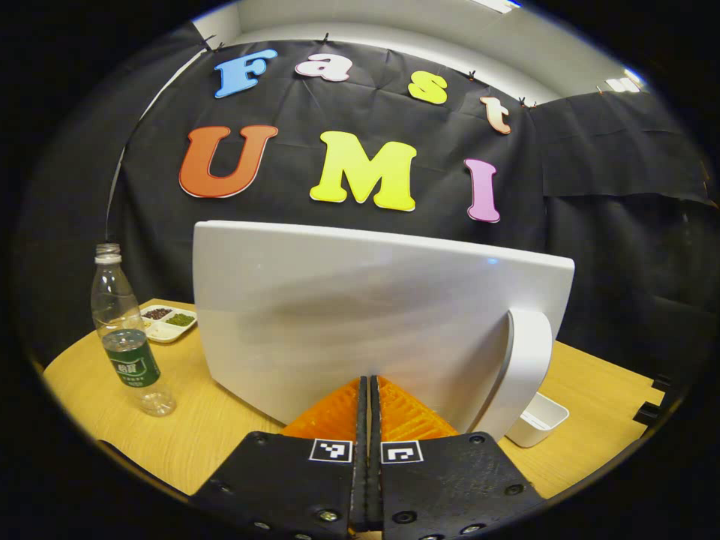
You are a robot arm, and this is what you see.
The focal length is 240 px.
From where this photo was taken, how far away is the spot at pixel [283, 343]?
Approximately 17.1 centimetres.
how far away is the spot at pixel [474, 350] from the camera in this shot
12.7 centimetres from the camera.
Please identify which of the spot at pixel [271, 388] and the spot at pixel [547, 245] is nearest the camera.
the spot at pixel [271, 388]
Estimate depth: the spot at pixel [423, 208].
It's about 76.1 centimetres away.
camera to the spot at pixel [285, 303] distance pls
Estimated at 16.5 centimetres.
